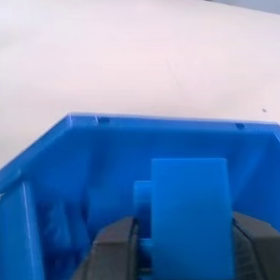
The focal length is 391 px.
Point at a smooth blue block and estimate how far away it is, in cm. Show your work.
Location: (189, 216)
Edge pixels: (151, 219), (231, 219)
Apparent size = 231 - 151 = 80 px
Physical size ≈ 1.8 cm
Distance = focal length · physical size / apparent size = 391 · 1.8 / 80 = 8.8 cm
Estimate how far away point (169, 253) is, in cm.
8.5
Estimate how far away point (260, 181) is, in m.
0.251
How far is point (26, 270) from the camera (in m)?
0.168
